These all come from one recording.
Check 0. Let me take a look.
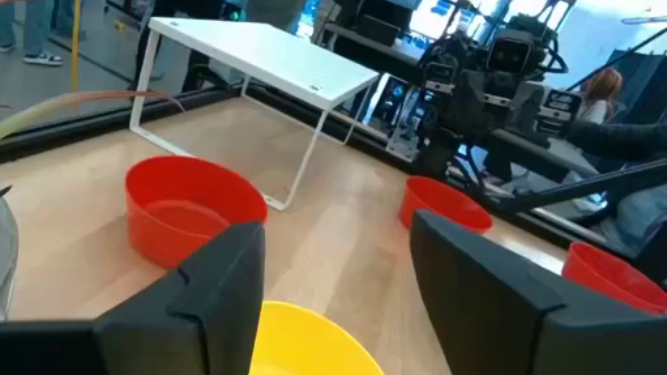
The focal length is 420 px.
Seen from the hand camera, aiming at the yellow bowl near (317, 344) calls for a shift down.
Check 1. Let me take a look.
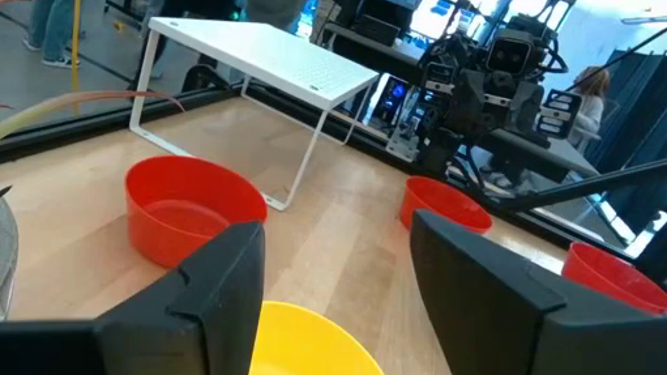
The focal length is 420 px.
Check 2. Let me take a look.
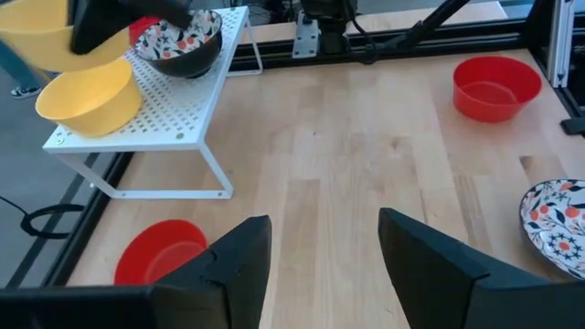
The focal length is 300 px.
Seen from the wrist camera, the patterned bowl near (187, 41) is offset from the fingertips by six inches left.
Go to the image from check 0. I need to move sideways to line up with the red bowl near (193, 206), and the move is four inches left.
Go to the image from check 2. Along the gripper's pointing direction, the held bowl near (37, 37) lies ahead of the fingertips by seven inches.
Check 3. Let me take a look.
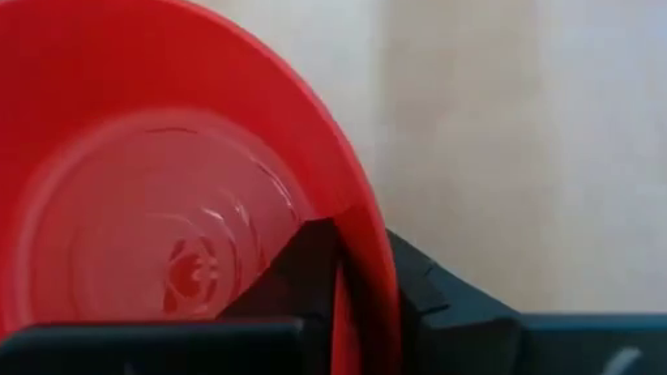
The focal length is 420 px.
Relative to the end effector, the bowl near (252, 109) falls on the left.
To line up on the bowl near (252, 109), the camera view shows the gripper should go up.
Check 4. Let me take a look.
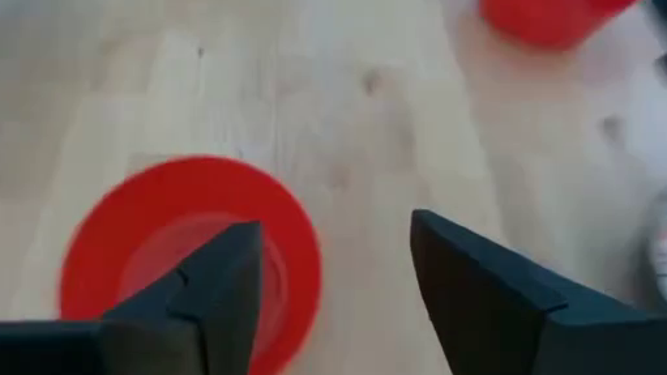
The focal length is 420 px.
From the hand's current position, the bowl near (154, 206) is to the left.
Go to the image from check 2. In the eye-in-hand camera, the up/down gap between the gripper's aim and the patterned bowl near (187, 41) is three inches up.
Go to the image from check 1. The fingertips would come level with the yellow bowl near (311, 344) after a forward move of four inches.
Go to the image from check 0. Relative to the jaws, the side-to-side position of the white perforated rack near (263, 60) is two inches left.
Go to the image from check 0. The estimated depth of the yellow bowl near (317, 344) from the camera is ten inches.
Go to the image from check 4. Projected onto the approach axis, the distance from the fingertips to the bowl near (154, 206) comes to four inches.
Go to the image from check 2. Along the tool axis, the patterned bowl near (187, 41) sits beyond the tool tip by fourteen inches.
